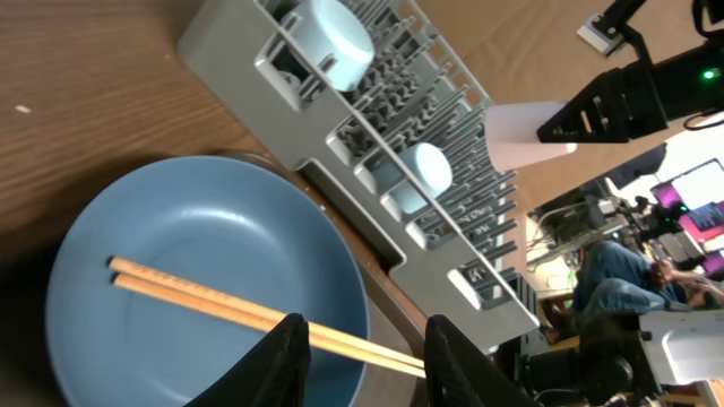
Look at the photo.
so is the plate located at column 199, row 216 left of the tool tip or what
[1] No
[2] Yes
2
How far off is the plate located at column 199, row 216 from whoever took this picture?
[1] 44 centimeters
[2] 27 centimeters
2
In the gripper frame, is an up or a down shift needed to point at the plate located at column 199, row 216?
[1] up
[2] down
2
